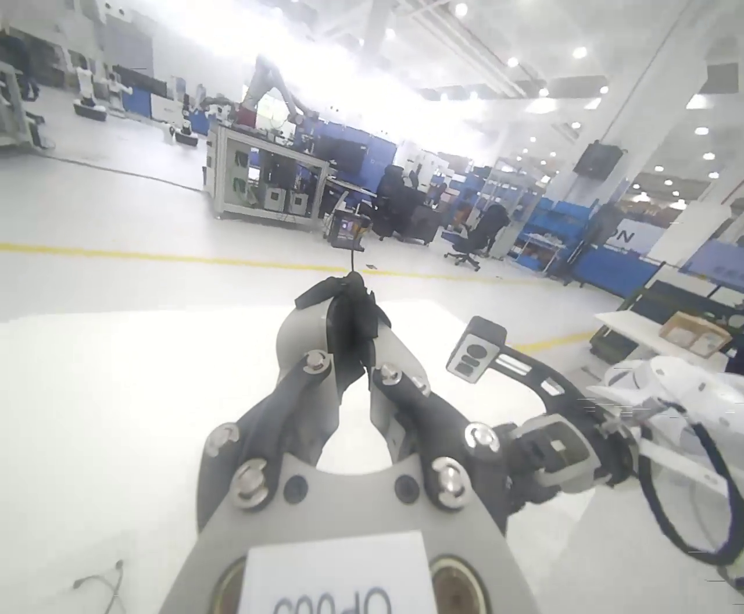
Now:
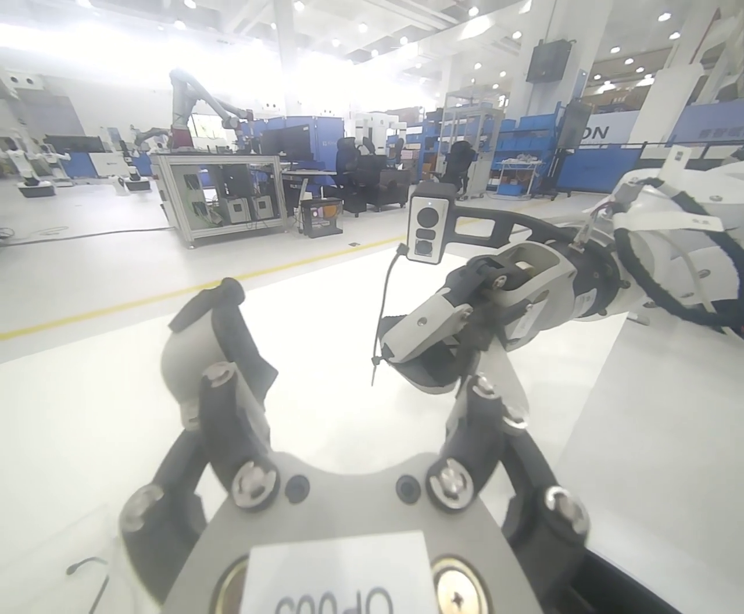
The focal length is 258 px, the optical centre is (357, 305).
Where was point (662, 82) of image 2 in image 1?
[693, 212]
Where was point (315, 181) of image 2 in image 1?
[354, 196]
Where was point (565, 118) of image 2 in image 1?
[598, 215]
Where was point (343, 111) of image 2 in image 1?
[398, 138]
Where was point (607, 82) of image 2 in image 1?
[643, 194]
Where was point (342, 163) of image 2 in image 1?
[384, 186]
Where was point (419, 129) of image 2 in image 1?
[463, 178]
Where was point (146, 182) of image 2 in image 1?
[195, 139]
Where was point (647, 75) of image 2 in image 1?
[681, 200]
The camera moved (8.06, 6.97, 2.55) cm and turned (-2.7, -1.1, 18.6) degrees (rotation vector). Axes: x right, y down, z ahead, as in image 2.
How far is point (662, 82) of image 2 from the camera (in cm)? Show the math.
In image 1: (693, 212)
Lens distortion: small
Corrected for the turn = (693, 212) rotated by (2.7, 1.1, -18.6) degrees = (664, 86)
Parallax in y = 86 - 82 = 4 px, too small to triangulate
Depth by eye ~ 439.9 cm
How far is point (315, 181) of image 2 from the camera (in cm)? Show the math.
In image 1: (354, 196)
Lens distortion: small
Corrected for the turn = (354, 196) rotated by (2.7, 1.1, -18.6) degrees = (322, 188)
Parallax in x = 322 - 315 = 7 px, too small to triangulate
Depth by eye ~ 352.9 cm
